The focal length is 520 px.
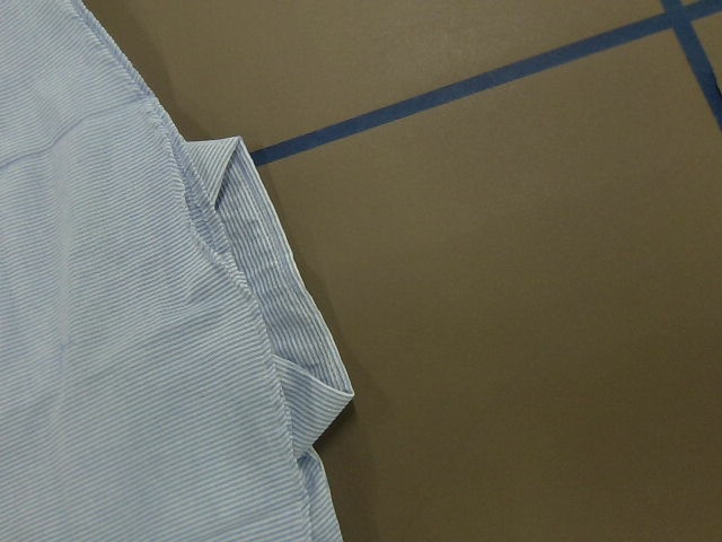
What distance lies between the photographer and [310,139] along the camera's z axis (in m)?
0.306

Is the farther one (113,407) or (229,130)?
(229,130)

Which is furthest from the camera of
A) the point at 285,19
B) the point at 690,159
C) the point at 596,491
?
the point at 285,19

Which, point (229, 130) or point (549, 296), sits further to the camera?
point (229, 130)

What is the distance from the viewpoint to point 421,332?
10.85 inches

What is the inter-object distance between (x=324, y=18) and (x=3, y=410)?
0.293 metres

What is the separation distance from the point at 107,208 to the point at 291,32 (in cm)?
15.3

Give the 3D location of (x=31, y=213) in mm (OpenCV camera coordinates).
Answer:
(-199, -33, 313)

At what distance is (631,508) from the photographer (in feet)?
0.808

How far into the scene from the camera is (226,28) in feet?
1.076

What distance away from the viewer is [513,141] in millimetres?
287

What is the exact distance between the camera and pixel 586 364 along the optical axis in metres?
0.261

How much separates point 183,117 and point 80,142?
65mm

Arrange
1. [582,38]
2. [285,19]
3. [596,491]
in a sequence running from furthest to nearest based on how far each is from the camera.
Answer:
[285,19] → [582,38] → [596,491]

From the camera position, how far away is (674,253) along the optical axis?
0.866ft

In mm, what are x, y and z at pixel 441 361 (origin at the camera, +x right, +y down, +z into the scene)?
(41, 48, 271)

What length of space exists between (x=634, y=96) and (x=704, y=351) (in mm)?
138

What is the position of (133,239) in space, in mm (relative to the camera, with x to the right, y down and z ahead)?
(-130, -17, 298)

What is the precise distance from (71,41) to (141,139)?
0.092m

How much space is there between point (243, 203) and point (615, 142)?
207mm

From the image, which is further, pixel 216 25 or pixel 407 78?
pixel 216 25

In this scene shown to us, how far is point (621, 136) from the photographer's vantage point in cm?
27.9

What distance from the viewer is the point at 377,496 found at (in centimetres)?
26.4
